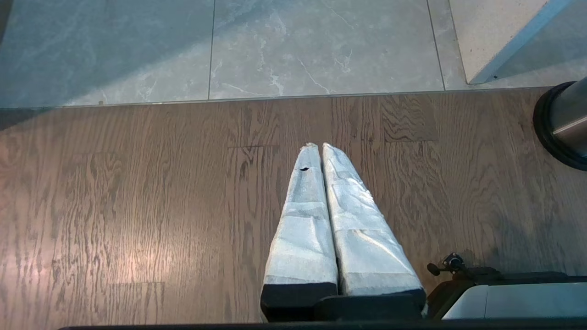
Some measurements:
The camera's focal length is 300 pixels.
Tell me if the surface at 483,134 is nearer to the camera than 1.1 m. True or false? true
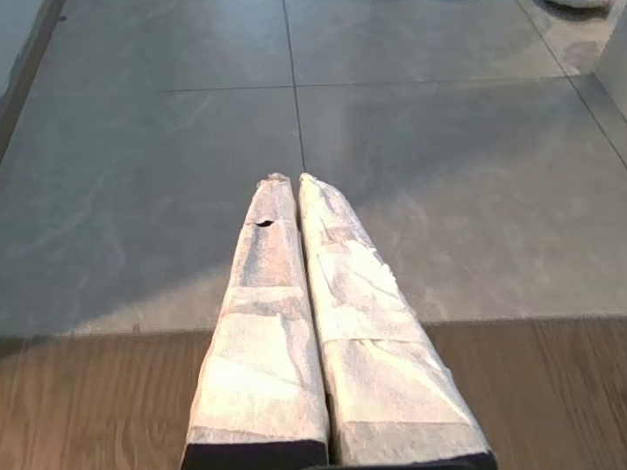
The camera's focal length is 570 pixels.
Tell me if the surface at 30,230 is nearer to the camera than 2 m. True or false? true
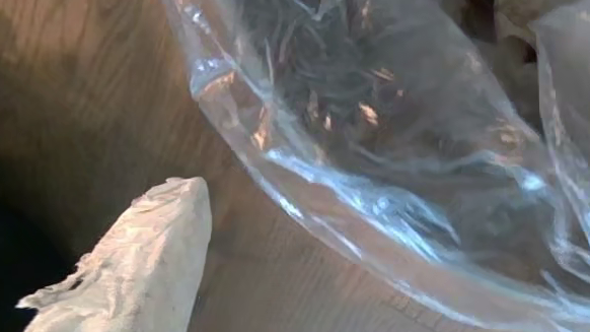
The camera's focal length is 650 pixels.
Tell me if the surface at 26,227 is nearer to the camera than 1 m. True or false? true
